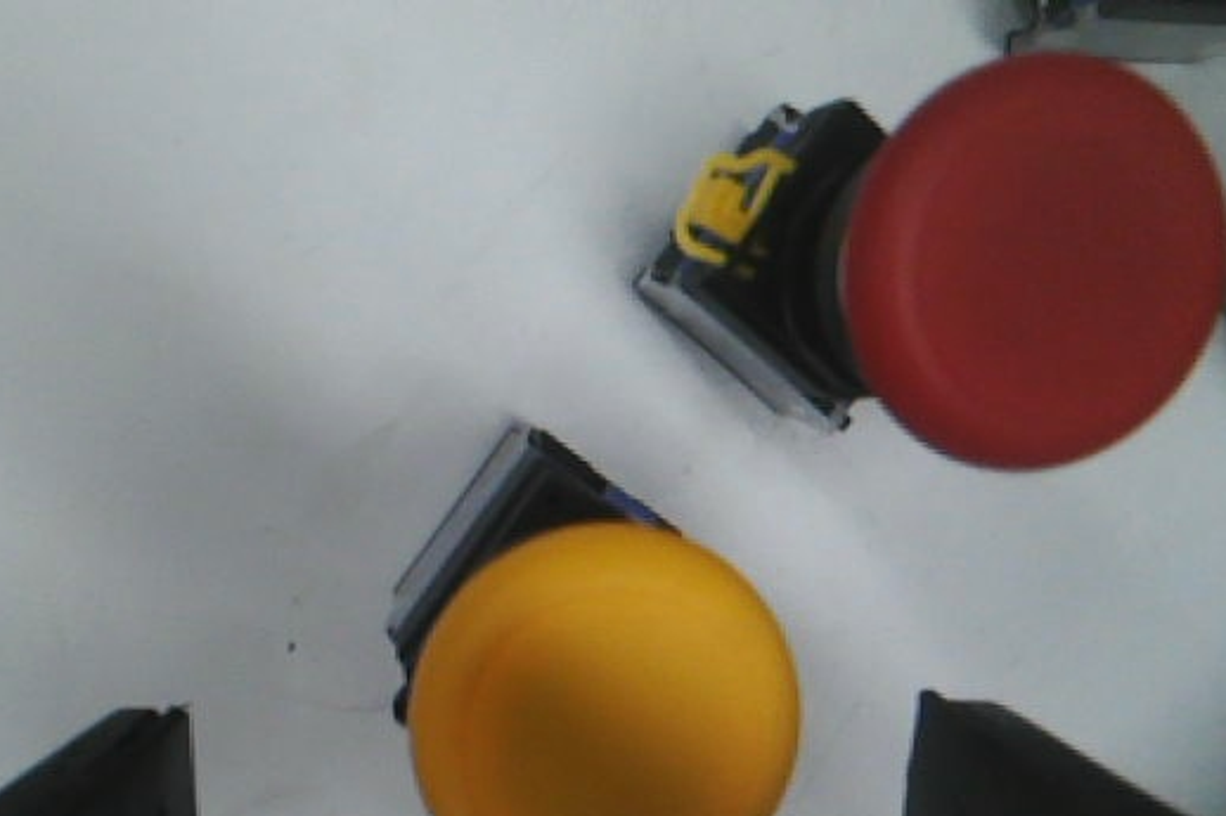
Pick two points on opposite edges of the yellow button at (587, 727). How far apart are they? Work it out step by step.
Actual size: about 3.8 cm
Opposite edges: (429, 807), (780, 631)
Size in pixels = sqrt((780 - 429)^2 + (807 - 631)^2) = 393 px
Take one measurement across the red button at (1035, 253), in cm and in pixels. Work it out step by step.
Actual size: about 3.8 cm
Opposite edges: (1035, 55), (1035, 467)
Size in pixels = 467 - 55 = 412 px
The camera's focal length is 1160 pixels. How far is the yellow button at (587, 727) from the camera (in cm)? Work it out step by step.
Depth = focal length * actual size / size in pixels = 1160 * 3.8 / 393 = 11.2 cm
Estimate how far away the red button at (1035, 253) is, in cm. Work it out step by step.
Depth = focal length * actual size / size in pixels = 1160 * 3.8 / 412 = 10.7 cm
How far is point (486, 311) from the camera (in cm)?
17.7
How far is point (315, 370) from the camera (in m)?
0.175
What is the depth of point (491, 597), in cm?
11.0
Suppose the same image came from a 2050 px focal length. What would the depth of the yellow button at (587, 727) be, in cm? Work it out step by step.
Depth = focal length * actual size / size in pixels = 2050 * 3.8 / 393 = 19.8 cm
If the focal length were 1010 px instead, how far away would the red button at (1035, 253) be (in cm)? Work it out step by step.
Depth = focal length * actual size / size in pixels = 1010 * 3.8 / 412 = 9.3 cm
